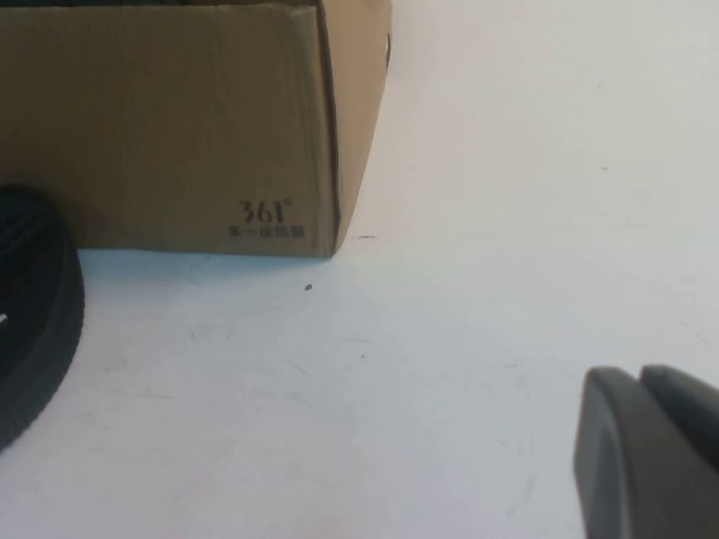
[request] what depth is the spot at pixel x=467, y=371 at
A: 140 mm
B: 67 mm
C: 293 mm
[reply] C
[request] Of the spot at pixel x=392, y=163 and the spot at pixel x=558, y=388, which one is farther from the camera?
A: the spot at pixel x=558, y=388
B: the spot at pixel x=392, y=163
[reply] B
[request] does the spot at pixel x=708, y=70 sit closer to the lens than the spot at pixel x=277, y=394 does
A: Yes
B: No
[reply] B
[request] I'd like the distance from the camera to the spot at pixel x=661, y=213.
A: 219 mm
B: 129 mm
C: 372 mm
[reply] C
